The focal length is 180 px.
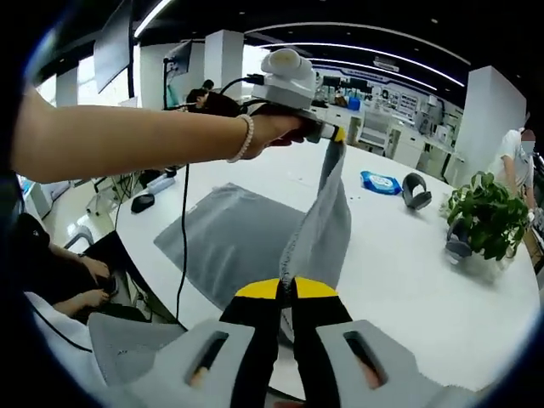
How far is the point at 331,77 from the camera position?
4.858 meters

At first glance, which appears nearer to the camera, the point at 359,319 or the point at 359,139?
the point at 359,319

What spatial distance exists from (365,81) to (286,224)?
6.110 meters

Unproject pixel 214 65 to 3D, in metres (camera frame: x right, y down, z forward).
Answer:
(-1.643, -3.315, 3.309)

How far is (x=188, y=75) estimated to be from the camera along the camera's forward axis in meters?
3.425

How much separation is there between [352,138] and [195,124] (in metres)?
2.988

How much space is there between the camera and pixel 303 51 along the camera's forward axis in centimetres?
495.0

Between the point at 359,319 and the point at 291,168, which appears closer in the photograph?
the point at 359,319

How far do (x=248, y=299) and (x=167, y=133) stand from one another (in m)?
0.145

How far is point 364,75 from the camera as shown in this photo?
188.02 inches

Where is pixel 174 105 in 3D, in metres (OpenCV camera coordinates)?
(-1.102, -0.967, 1.442)

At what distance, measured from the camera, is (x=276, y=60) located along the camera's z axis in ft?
0.529

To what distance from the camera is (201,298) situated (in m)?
0.292

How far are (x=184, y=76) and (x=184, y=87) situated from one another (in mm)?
336

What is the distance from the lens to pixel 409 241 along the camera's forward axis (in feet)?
1.430

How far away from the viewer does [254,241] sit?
0.427m

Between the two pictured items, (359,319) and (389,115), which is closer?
(359,319)

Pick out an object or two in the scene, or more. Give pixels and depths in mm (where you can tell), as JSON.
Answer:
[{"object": "white table", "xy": [399, 256], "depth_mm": 396}, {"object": "cable", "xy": [185, 256]}, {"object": "grey towel", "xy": [327, 221]}]
